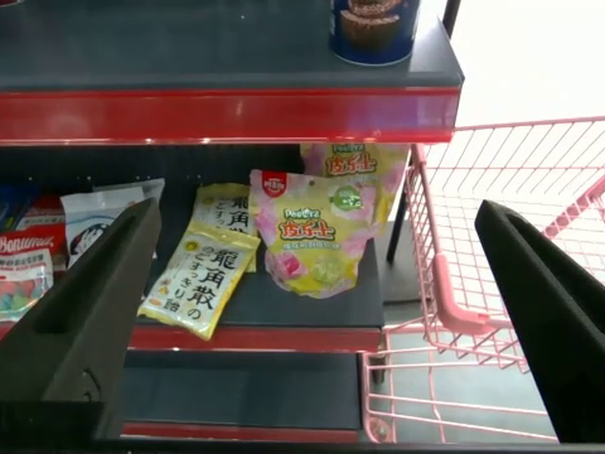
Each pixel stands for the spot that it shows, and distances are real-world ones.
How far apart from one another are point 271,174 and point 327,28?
0.812ft

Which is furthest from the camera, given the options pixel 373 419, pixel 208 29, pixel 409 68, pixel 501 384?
pixel 501 384

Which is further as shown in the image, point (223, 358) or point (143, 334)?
point (223, 358)

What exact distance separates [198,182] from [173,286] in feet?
0.769

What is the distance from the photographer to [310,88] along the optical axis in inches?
11.69

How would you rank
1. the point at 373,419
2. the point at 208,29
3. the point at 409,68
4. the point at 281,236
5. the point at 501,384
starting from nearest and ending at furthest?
the point at 409,68
the point at 208,29
the point at 281,236
the point at 373,419
the point at 501,384

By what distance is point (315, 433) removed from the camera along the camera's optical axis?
89.8 centimetres

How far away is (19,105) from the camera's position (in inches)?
11.98

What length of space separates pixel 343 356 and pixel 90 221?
2.102 feet

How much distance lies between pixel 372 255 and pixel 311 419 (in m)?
0.434

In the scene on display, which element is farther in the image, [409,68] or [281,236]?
[281,236]

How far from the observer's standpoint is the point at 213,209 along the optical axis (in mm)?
750

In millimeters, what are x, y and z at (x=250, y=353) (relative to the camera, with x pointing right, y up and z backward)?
(-129, -310, -1008)

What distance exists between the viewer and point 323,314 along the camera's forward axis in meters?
0.649

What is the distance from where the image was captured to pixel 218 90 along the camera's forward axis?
0.975 feet

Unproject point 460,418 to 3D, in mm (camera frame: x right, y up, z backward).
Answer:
(374, -454, -1002)

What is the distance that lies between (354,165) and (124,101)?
16.38 inches

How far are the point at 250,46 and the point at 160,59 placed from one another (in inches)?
2.76

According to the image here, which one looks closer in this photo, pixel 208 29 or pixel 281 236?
pixel 208 29

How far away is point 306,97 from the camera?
29.9 cm

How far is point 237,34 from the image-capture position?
0.343m

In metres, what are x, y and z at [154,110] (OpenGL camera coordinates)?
(-0.110, 0.086, -0.303)

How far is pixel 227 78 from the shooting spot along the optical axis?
0.296 metres
